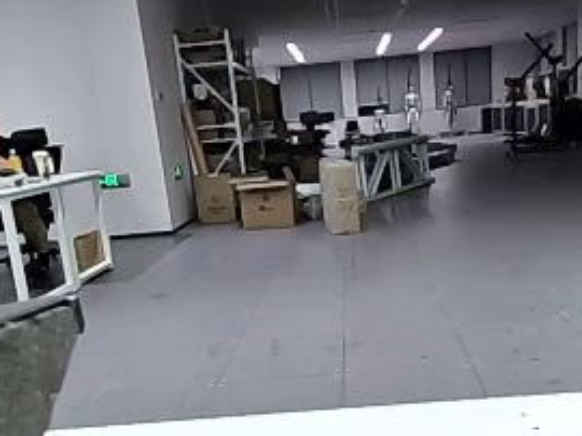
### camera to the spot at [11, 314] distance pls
The camera is 85 mm from the spot at [11, 314].

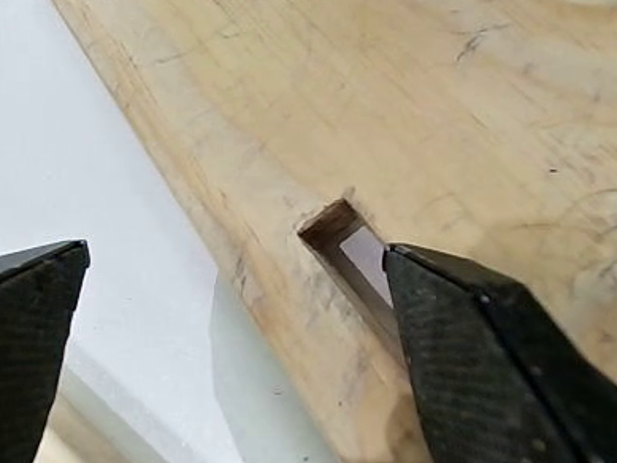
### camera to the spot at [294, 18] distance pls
The camera is 131 mm from the spot at [294, 18].

